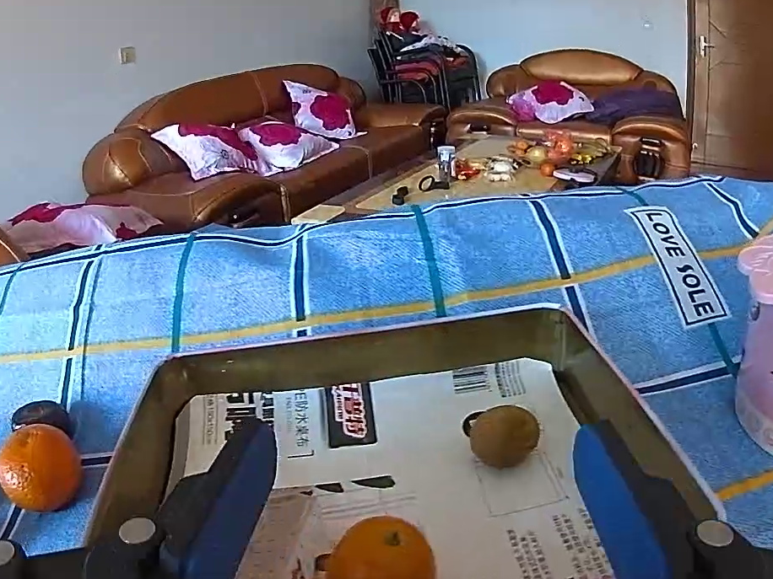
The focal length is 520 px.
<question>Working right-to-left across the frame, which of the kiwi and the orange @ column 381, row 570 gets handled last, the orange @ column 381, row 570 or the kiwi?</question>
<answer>the orange</answer>
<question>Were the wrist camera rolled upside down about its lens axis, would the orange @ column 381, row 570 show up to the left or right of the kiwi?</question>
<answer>right</answer>
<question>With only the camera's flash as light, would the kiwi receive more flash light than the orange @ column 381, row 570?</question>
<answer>no</answer>
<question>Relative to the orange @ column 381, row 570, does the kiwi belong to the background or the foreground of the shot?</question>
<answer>the background</answer>
